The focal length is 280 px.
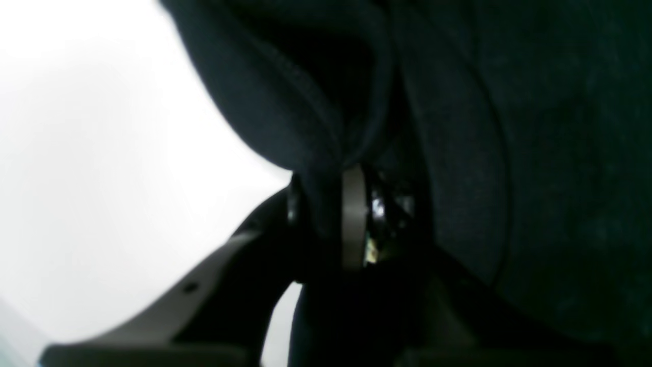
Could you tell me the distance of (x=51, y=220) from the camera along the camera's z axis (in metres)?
0.196

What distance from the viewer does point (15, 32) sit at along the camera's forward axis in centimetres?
12.6

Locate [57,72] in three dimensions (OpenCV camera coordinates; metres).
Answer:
(-0.133, -0.055, 0.131)

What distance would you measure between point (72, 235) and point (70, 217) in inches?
0.70

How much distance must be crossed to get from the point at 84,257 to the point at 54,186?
61 mm

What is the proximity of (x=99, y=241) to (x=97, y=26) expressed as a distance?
0.467 ft

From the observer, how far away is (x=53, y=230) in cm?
20.1

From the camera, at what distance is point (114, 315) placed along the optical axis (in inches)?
9.14

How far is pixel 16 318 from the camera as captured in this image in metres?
0.282

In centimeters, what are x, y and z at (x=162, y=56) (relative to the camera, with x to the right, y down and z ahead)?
(-7.0, -5.3, 11.3)

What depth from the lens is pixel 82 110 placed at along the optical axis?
0.137 metres

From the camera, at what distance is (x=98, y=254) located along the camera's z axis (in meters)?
0.197

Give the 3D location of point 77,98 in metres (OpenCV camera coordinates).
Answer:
(-0.126, -0.043, 0.135)

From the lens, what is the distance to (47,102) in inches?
5.59

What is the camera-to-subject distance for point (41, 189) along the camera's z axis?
182mm
